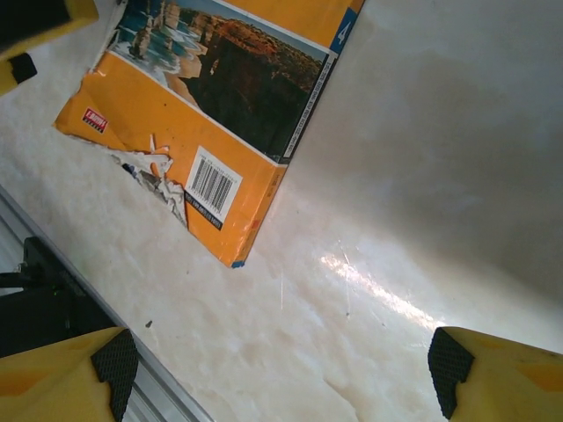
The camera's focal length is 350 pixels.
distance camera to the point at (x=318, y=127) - 156 millimetres
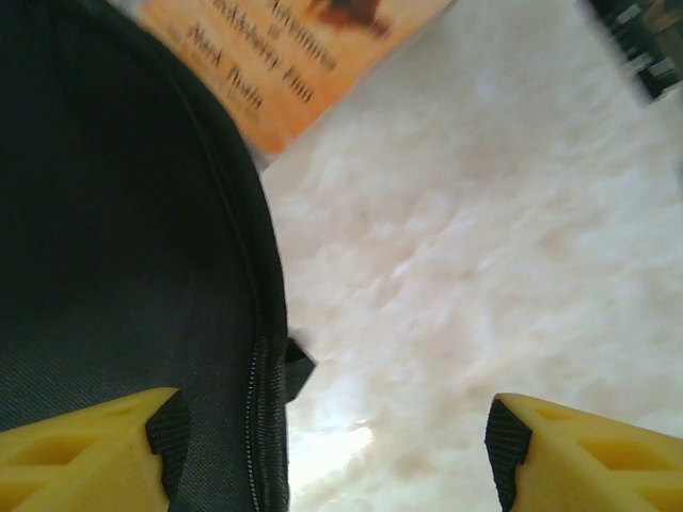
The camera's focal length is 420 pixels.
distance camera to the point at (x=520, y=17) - 323 millimetres
